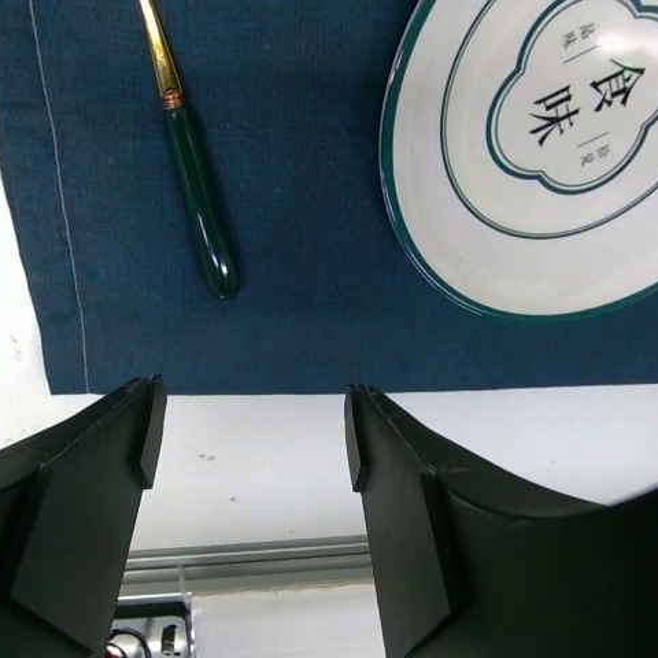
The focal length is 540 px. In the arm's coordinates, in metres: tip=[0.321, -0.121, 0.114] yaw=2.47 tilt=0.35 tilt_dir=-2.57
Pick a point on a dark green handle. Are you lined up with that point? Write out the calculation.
Dark green handle: pixel (207, 218)
Spot straight below the gripper: (233, 252)
Error right in the image ~ -0.011 m
Error up in the image ~ 0.017 m
Image right, in the arm's axes = (cos(yaw), sin(yaw)) = (cos(2.47), sin(2.47)) = (-0.783, 0.622)
Image up, in the arm's axes = (-sin(yaw), cos(yaw)) = (-0.622, -0.783)
Move = error right * image right + error up * image up = -0.011 * (-0.783, 0.622) + 0.017 * (-0.622, -0.783) = (-0.002, -0.020) m
Goal = tip + move = (0.321, -0.121) + (-0.002, -0.020) = (0.319, -0.141) m
Length of the move = sqrt((-0.002)**2 + (-0.020)**2) = 0.02010 m
Lined up (within 0.02 m)? 0.02010 >= 0.02, so no
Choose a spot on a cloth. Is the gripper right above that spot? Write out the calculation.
Cloth: pixel (283, 76)
Spot straight below the gripper: (233, 252)
Error right in the image ~ 0.020 m
Error up in the image ~ 0.070 m
Image right, in the arm's axes = (cos(yaw), sin(yaw)) = (cos(2.47), sin(2.47)) = (-0.783, 0.622)
Image up, in the arm's axes = (-sin(yaw), cos(yaw)) = (-0.622, -0.783)
Move = error right * image right + error up * image up = 0.020 * (-0.783, 0.622) + 0.070 * (-0.622, -0.783) = (-0.059, -0.042) m
Goal = tip + move = (0.321, -0.121) + (-0.059, -0.042) = (0.262, -0.163) m
Length of the move = sqrt((-0.059)**2 + (-0.042)**2) = 0.072 m
Lined up (within 0.02 m)? 0.072 >= 0.02, so no
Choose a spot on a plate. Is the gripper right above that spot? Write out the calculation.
Plate: pixel (544, 147)
Spot straight below the gripper: (233, 252)
Error right in the image ~ 0.129 m
Error up in the image ~ 0.044 m
Image right, in the arm's axes = (cos(yaw), sin(yaw)) = (cos(2.47), sin(2.47)) = (-0.783, 0.622)
Image up, in the arm's axes = (-sin(yaw), cos(yaw)) = (-0.622, -0.783)
Move = error right * image right + error up * image up = 0.129 * (-0.783, 0.622) + 0.044 * (-0.622, -0.783) = (-0.128, 0.046) m
Goal = tip + move = (0.321, -0.121) + (-0.128, 0.046) = (0.193, -0.075) m
Length of the move = sqrt((-0.128)**2 + 0.046**2) = 0.136 m
Lined up (within 0.02 m)? 0.136 >= 0.02, so no
